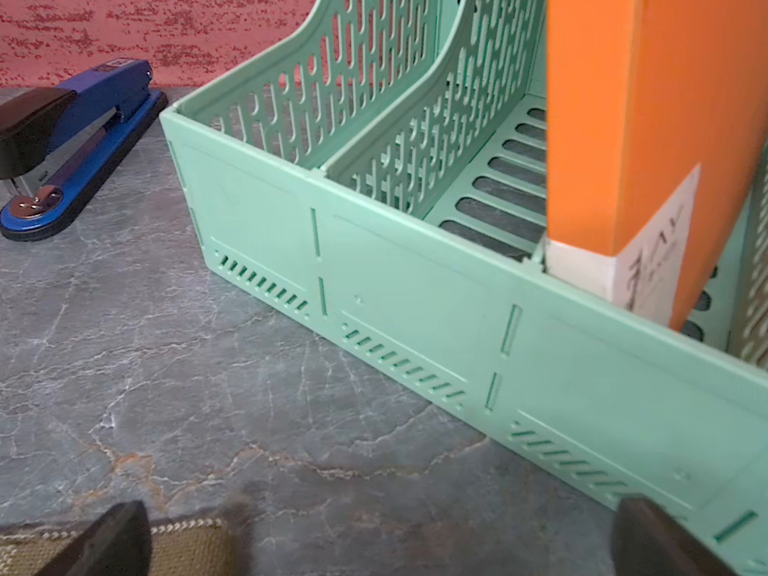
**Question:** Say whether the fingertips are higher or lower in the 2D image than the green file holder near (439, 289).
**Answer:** lower

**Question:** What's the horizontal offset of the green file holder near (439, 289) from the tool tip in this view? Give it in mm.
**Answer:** right: 21mm

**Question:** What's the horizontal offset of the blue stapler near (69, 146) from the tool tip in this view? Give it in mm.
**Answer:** left: 195mm

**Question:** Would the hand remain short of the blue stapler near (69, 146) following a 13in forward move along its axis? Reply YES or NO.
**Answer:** NO

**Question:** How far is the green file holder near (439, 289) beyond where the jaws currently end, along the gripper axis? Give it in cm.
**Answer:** 8.2cm

